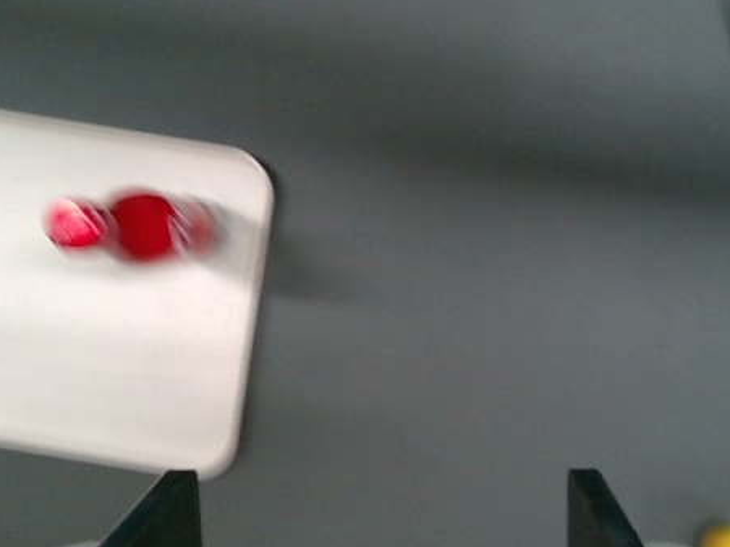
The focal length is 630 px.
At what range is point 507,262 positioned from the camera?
0.51 meters

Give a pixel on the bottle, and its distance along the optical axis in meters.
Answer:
(133, 227), 0.389 meters

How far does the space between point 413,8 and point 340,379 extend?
308 millimetres

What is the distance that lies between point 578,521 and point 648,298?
1.388ft

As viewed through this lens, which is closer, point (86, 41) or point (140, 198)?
point (140, 198)

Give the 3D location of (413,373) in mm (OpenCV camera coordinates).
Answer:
(41, 82, 513)

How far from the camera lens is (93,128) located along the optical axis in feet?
1.71

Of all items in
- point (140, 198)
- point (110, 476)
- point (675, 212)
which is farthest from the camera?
point (110, 476)

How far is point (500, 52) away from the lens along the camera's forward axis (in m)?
0.50

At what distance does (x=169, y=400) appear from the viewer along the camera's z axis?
20.68 inches

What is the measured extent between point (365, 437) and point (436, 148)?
0.804ft

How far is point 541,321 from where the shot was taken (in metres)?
0.51

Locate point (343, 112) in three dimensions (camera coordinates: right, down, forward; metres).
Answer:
(-0.016, -0.131, 0.508)

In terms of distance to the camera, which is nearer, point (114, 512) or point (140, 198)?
point (140, 198)

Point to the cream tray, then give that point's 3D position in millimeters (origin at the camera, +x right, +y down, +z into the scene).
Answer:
[54,364], at (-253, 75, 529)

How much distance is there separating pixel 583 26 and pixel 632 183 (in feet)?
0.44

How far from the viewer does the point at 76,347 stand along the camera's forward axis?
0.53 metres

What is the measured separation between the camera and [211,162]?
514 millimetres

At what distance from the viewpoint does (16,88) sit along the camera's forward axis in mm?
524
